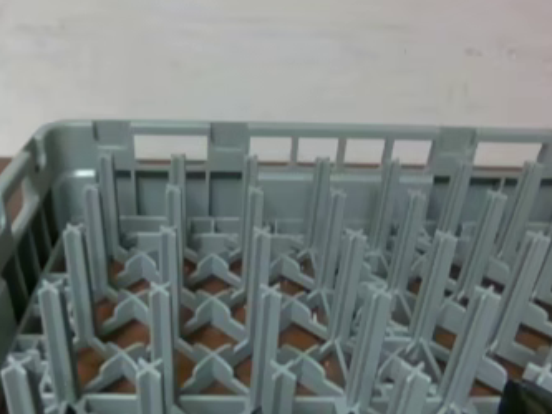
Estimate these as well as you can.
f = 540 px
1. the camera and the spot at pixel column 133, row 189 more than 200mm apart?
yes
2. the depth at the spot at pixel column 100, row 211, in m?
0.38
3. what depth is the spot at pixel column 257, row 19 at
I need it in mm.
544
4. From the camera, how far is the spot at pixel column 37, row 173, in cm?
38
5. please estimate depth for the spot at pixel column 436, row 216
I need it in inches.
19
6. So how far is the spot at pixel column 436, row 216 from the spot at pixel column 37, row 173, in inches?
13
